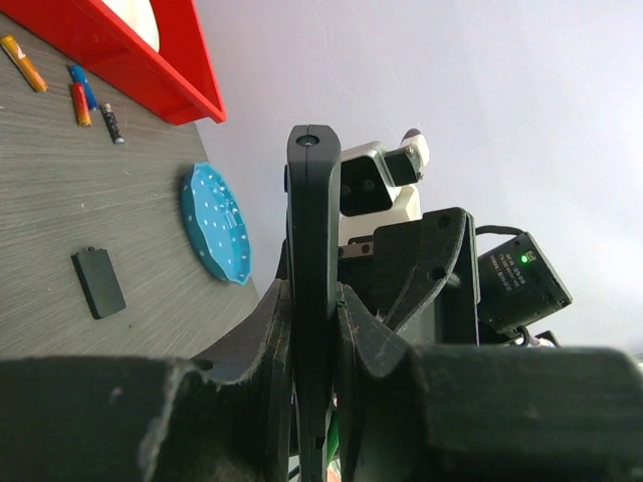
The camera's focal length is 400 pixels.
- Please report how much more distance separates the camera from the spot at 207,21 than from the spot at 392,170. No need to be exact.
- 44 cm
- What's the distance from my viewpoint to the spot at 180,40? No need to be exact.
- 60 cm
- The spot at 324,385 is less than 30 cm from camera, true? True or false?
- true
